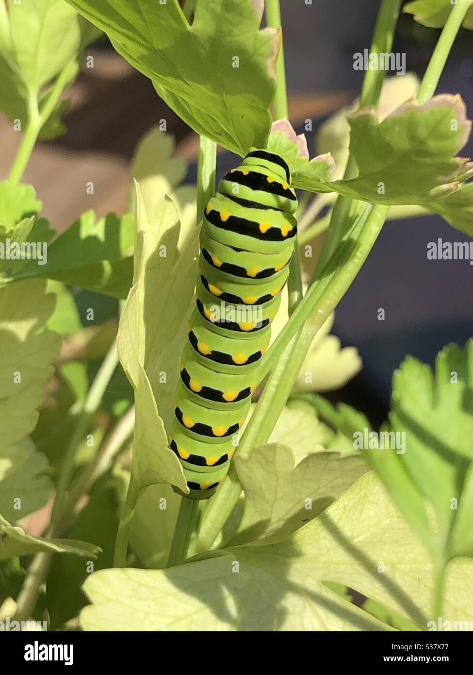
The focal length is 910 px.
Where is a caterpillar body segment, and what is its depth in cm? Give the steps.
Pixel: (231, 314)
Endpoints: (193, 498), (267, 152)
Size in the image = √((267 - 193)² + (498 - 152)²) = 354 px
Actual size ≈ 4.3 cm
Depth = focal length · actual size / size in the image = 910 · 4.3 / 354 = 11.1 cm
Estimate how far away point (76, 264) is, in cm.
12.7
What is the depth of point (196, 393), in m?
0.117
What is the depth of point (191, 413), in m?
0.116
